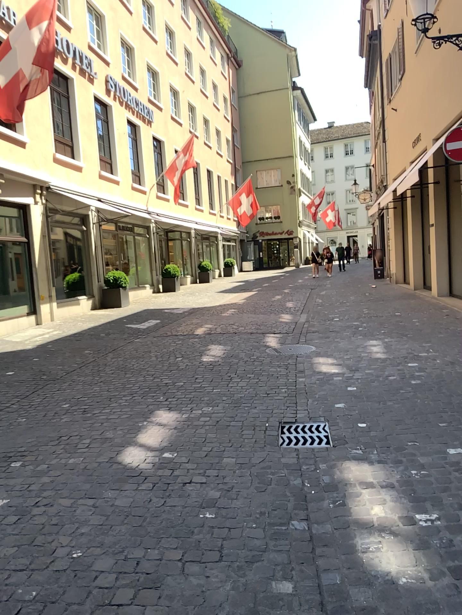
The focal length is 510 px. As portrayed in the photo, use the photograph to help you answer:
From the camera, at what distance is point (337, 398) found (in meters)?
4.64

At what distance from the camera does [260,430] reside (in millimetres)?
3967

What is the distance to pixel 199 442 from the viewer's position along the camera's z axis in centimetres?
375

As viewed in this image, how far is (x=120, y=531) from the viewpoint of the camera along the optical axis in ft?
8.32

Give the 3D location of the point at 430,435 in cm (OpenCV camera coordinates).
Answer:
(139, 91, 360)

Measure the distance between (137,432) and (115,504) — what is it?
1.20 meters

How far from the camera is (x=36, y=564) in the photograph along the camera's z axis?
2281 millimetres

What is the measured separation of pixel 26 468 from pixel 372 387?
3.08m

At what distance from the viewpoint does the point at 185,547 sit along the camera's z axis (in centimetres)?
237

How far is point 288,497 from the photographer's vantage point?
2836mm

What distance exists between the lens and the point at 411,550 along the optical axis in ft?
7.39

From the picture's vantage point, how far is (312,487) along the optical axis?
294cm

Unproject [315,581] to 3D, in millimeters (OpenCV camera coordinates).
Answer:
(339, 1125, 2094)

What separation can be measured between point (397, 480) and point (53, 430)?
269 centimetres

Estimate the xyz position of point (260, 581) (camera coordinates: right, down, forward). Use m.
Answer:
(0.11, 1.13, 2.11)
